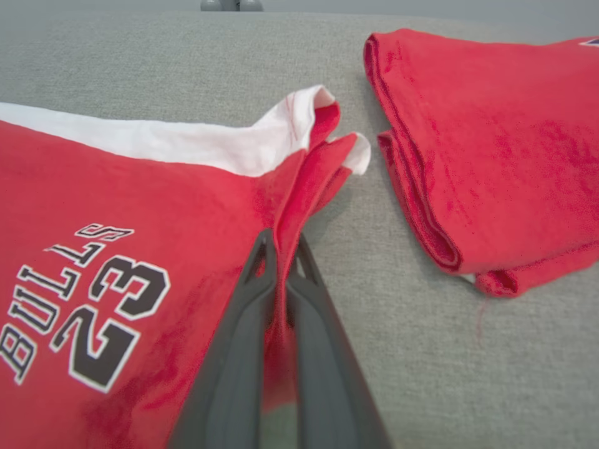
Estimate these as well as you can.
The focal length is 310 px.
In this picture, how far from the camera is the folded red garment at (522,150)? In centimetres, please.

Depth: 14.3cm.

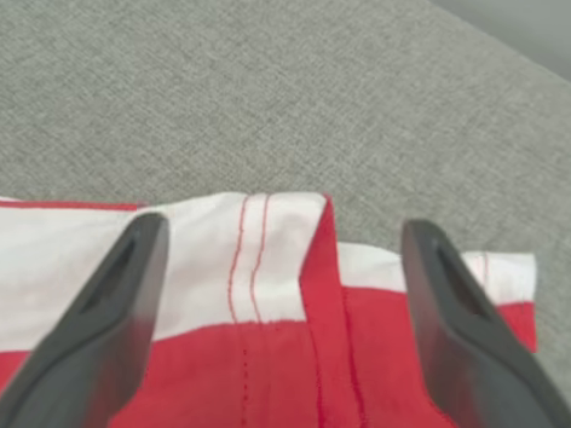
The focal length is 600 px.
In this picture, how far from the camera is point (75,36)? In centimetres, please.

Depth: 18.9cm.

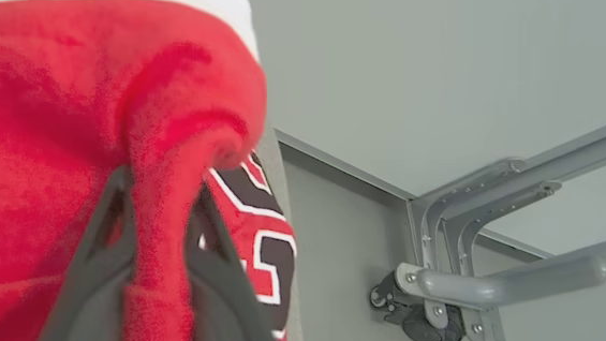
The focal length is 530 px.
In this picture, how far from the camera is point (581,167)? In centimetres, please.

Depth: 77.3cm.

